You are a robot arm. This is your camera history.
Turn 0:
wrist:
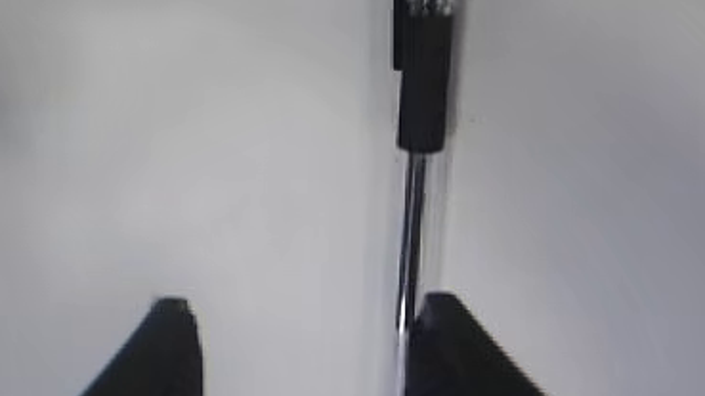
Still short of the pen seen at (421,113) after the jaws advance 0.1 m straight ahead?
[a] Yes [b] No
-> [b]
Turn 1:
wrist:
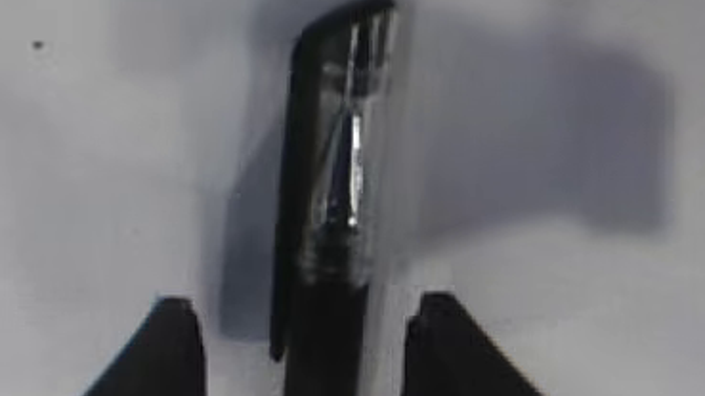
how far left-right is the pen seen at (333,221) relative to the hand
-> 0.005 m right.
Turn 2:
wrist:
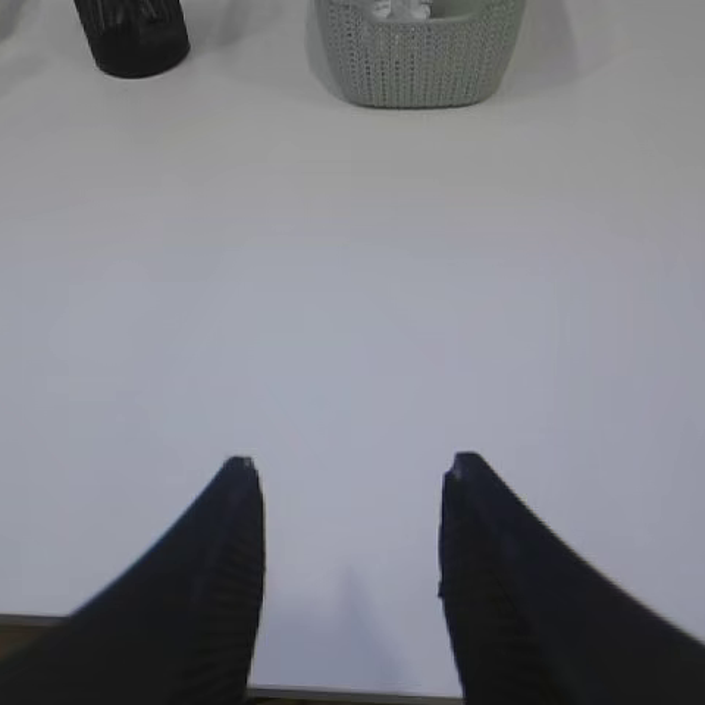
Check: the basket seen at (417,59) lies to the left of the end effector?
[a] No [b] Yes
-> [a]
